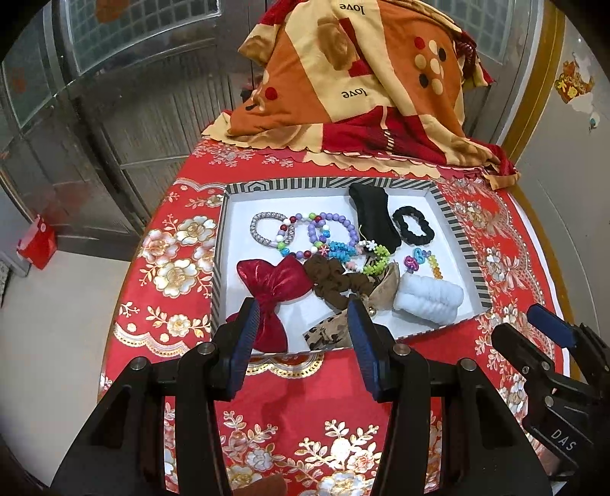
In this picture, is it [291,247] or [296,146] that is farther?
[296,146]

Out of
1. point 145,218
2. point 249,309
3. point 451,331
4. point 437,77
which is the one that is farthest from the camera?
point 145,218

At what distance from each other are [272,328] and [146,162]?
95.7 centimetres

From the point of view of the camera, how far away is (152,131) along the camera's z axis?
0.67 metres

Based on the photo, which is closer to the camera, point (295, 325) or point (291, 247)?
point (295, 325)

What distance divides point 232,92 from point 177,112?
0.22 metres

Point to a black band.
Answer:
[376,215]

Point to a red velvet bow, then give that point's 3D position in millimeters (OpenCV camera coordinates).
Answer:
(275,290), at (-29, 43, 246)

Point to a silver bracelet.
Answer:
[269, 229]

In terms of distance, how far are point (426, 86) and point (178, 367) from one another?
2.062ft

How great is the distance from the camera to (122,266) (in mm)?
1169

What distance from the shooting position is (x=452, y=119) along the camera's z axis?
0.41 meters

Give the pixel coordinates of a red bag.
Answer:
[38, 244]

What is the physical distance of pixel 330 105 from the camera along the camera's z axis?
42.3cm

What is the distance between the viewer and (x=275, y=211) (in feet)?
1.07

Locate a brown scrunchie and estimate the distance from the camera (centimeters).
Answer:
(336, 281), 25.1 centimeters

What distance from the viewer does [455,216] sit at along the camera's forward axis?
0.957ft

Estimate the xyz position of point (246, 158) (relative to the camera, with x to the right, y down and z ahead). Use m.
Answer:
(-0.103, -0.169, 0.406)

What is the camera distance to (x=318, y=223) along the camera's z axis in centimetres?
30.7

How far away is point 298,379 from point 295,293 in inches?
3.67

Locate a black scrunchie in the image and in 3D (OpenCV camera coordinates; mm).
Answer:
(414, 225), at (168, -37, 324)

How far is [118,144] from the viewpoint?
2.259 ft

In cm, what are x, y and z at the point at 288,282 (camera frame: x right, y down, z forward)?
(-1.5, 3.5, 25.2)
